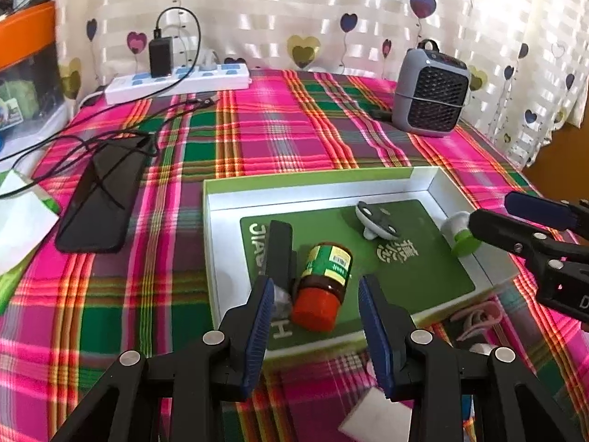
Question: Viewed in portrait after an anticlockwise quarter-turn, does the black phone lie toward the top or bottom?
Answer: Bottom

Question: With +z pointing forward from the camera, does the red lid have the lesser z coordinate compared with the power strip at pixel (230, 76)?
Answer: Yes

Question: Working rightmost-first in the camera view, which should be grasped before the other, the black phone or the power strip?
Answer: The power strip

Question: Does the power strip fall short of being as close to the camera as the red lid?
Answer: Yes

